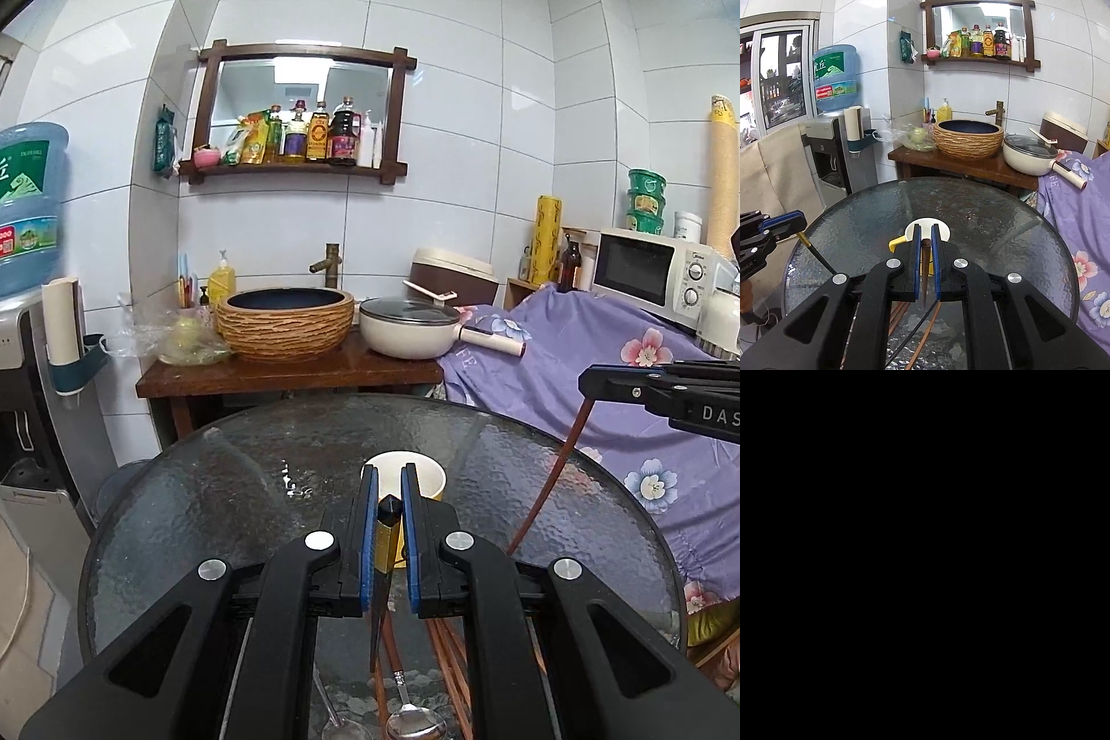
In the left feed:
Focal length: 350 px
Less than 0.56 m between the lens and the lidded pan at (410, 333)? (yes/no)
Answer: No.
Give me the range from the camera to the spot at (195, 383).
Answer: 76.7 cm.
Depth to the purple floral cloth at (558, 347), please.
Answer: 95.3 cm.
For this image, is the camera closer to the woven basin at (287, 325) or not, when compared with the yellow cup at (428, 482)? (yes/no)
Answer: No.
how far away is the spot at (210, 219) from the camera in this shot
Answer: 103.9 cm.
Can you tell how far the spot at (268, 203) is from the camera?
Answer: 106.9 cm.
